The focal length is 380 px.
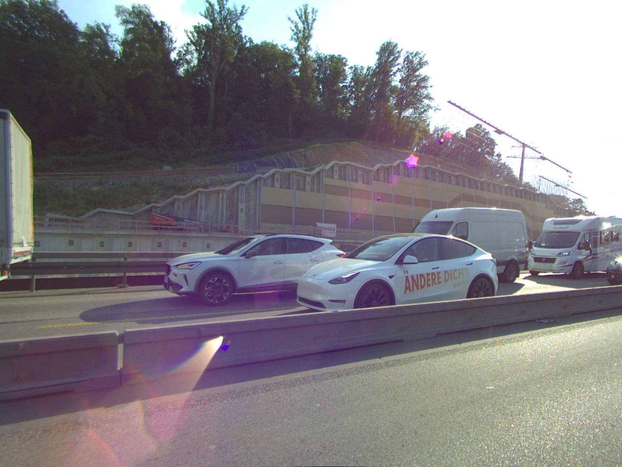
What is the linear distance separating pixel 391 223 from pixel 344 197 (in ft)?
35.4

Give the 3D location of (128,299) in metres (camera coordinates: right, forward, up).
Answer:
(-4.07, 8.79, -1.41)

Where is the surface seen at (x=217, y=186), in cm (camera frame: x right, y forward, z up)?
(-1151, 4850, 567)

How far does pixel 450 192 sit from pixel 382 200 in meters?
19.2

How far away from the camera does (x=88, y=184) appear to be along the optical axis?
164ft

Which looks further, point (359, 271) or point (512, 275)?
point (512, 275)

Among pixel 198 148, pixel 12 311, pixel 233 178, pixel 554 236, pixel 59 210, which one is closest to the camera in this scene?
pixel 12 311

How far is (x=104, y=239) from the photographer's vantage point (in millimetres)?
39505

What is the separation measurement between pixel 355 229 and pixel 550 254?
38.1 m

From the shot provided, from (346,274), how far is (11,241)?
6250mm

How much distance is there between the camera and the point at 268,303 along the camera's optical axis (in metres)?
8.55

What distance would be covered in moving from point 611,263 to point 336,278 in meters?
13.1

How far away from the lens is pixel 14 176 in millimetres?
7993

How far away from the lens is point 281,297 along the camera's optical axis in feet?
30.5

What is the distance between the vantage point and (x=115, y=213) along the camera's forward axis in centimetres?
4397

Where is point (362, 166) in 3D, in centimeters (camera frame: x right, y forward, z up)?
(850, 6237, 1050)

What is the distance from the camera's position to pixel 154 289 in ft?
33.3

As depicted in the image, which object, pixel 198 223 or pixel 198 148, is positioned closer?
pixel 198 223

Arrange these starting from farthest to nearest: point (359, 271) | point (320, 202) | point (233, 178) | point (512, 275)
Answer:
point (320, 202) → point (233, 178) → point (512, 275) → point (359, 271)

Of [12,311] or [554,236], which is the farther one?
[554,236]

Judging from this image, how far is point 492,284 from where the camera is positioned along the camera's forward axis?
8.30m

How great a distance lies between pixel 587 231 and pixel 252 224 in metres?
35.2

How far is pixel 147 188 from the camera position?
4963cm
